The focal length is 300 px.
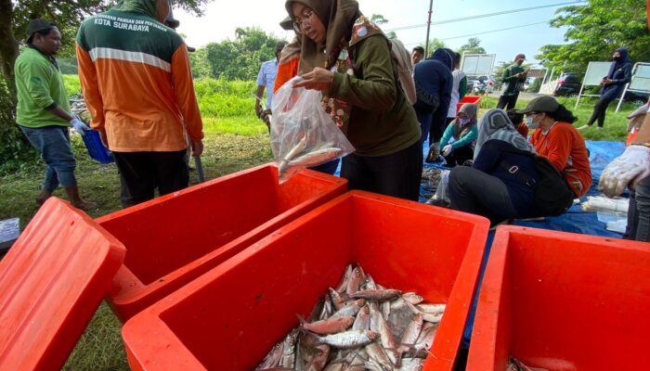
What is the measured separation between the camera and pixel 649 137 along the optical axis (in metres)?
1.55

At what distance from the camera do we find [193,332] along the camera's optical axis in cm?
105

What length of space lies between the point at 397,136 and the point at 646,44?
63.5ft

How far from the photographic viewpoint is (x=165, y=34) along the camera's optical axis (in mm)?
2137

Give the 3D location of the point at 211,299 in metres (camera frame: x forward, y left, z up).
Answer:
(1.09, 0.42, -0.42)

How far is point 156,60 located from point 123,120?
1.65 feet

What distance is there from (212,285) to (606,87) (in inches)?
428

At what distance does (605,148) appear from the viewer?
542cm

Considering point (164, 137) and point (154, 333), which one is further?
point (164, 137)

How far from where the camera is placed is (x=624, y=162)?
157 cm

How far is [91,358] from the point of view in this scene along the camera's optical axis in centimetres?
192

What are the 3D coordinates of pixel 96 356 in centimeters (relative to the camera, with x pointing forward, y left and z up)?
(193, 147, -110)

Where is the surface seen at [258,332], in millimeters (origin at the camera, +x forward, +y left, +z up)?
(1343, 297, -659)

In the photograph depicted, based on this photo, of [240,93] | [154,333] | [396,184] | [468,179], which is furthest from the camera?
[240,93]

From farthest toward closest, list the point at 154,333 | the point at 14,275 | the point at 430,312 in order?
the point at 430,312 > the point at 14,275 > the point at 154,333

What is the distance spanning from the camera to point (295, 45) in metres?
2.00

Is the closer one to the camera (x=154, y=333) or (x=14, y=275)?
(x=154, y=333)

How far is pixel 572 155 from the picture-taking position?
10.3ft

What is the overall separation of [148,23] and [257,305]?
6.67ft

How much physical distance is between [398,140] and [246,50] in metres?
36.8

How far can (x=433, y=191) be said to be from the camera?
428 cm

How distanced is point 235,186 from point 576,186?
343 centimetres
